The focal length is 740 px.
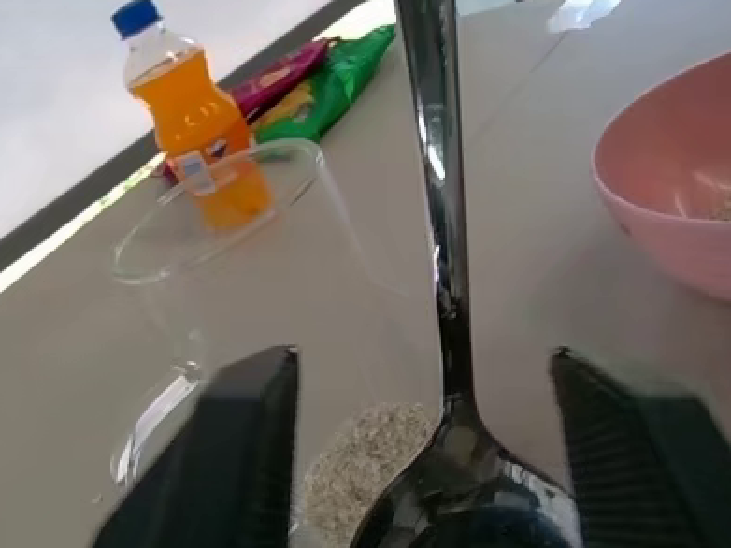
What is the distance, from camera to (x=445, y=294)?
0.112m

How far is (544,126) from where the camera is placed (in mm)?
444

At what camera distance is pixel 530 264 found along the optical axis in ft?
1.072

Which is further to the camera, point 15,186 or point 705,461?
point 15,186

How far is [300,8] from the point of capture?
1037 millimetres

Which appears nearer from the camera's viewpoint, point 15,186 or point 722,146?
point 722,146

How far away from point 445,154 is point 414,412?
0.180 meters

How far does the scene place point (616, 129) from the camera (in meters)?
0.297

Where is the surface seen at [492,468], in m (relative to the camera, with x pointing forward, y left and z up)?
(0.135, -0.023, -0.036)

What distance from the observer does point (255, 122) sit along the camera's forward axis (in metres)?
0.651

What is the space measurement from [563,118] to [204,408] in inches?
15.80

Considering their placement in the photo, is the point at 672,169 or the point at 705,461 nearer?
the point at 705,461

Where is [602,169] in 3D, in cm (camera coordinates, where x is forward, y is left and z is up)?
(27.4, -8.6, 3.8)

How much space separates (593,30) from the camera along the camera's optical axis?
549 mm

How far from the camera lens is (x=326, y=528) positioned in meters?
0.241

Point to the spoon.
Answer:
(453, 479)

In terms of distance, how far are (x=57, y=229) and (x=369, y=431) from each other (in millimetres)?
634

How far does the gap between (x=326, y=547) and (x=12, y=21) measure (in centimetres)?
73.5
